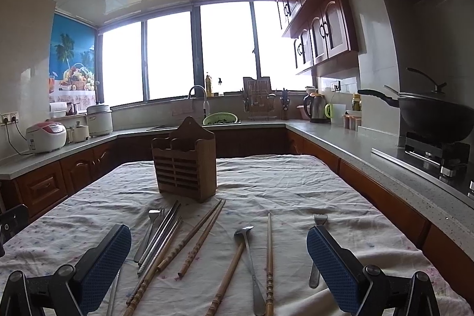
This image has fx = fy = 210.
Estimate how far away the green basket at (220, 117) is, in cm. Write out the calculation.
Real size ≈ 30.0 cm
Edges: (204, 119), (237, 117)
Size in pixels = √((237 - 204)² + (119 - 117)²) = 33 px
Depth = focal length · real size / size in pixels = 210 · 30.0 / 33 = 190.9 cm
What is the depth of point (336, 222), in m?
0.32
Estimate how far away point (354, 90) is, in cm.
126.5
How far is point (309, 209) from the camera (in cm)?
37.9
